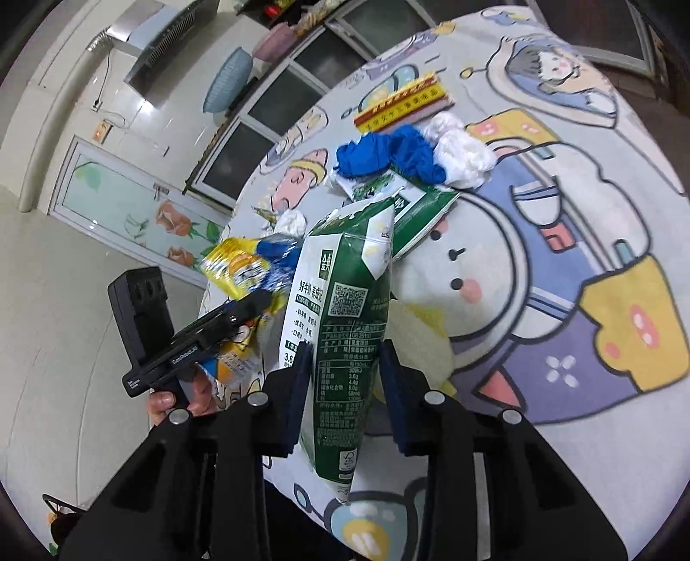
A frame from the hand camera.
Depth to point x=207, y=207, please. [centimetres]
193.5

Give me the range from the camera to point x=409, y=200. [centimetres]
20.9

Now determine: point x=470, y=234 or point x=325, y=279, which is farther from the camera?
point x=470, y=234

